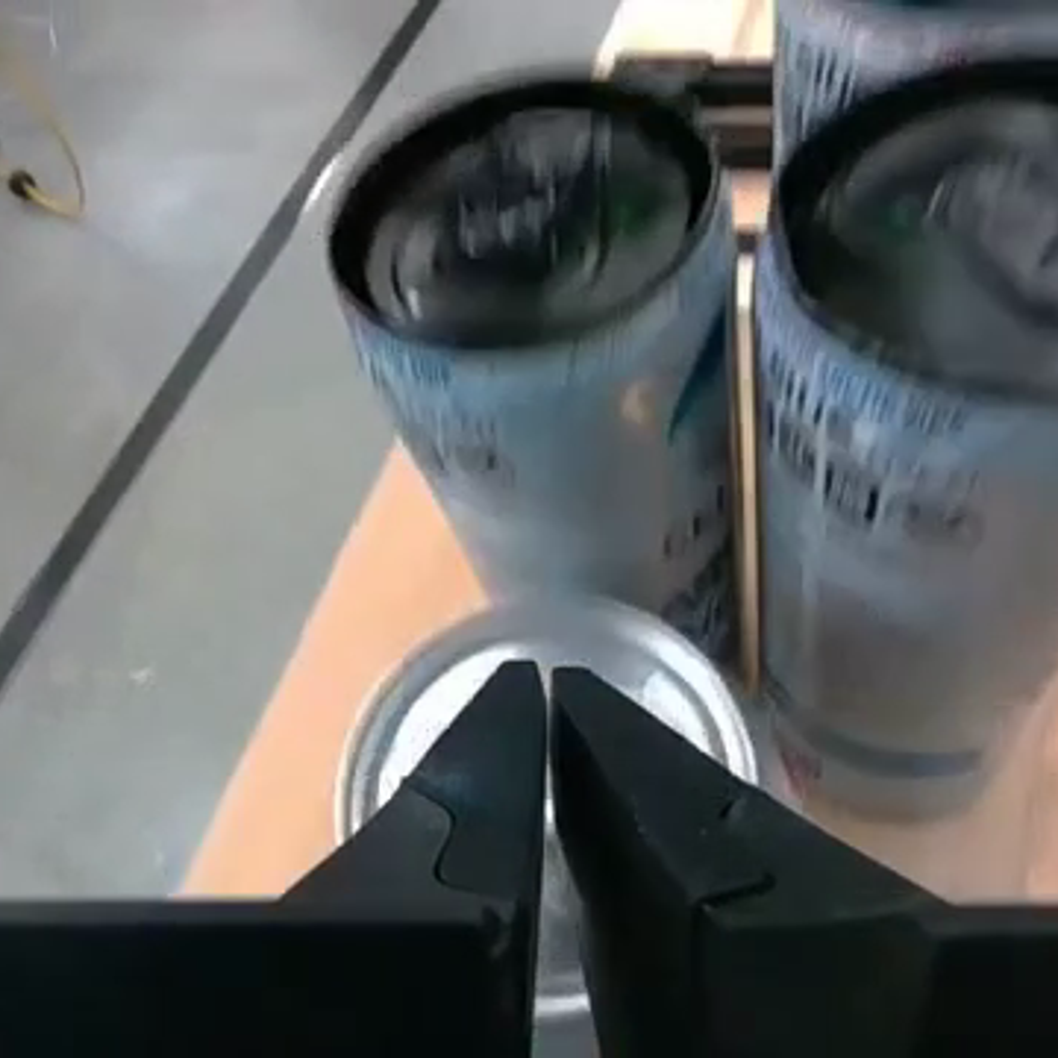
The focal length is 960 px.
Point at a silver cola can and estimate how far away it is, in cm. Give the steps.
Pixel: (530, 248)
Edge pixels: (361, 365), (726, 367)
Span in pixels = √((726 − 361)² + (367 − 365)²) = 365 px
Actual span ≈ 5.1 cm
Distance = focal length × actual span ÷ span in pixels = 960 × 5.1 ÷ 365 = 13.4 cm
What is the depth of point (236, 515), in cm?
161.8
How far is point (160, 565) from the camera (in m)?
1.605
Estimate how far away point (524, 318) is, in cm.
11.9
